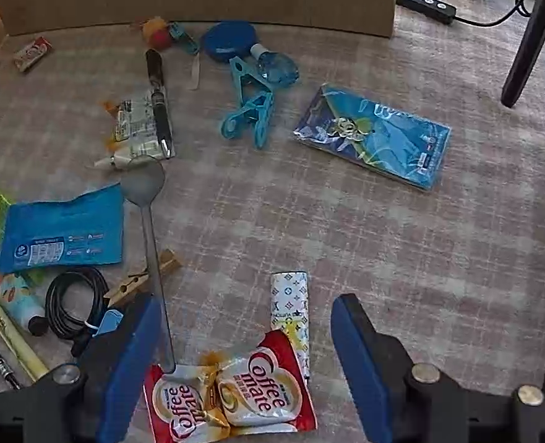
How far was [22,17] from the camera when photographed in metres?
0.399

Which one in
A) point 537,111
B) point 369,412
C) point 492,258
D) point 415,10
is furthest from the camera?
point 415,10

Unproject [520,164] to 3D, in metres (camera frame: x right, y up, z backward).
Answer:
(0.191, 0.040, -0.245)

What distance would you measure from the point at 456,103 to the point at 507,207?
9.5 centimetres

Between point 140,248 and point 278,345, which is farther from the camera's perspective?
point 140,248

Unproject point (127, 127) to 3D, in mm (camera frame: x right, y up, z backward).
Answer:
(-124, 80, -304)

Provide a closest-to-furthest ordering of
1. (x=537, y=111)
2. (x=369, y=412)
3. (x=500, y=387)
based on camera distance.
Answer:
1. (x=369, y=412)
2. (x=500, y=387)
3. (x=537, y=111)

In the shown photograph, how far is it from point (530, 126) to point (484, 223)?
0.343 feet

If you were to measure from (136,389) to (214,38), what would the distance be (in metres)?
0.321

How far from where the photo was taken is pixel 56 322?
0.812 feet

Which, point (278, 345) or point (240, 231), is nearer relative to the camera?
point (278, 345)

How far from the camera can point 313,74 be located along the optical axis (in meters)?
0.303

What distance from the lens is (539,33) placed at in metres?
0.216

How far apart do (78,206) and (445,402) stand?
296 millimetres

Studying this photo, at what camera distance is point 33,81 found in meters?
0.373

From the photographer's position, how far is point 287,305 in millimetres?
226

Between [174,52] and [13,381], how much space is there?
336 mm

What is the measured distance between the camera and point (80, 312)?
0.832ft

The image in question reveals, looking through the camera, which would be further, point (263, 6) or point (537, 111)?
point (263, 6)

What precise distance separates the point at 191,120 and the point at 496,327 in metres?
0.278

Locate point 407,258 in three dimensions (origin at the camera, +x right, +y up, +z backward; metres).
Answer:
(0.087, -0.024, -0.235)

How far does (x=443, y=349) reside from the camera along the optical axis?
0.689ft

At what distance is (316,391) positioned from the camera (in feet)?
0.701
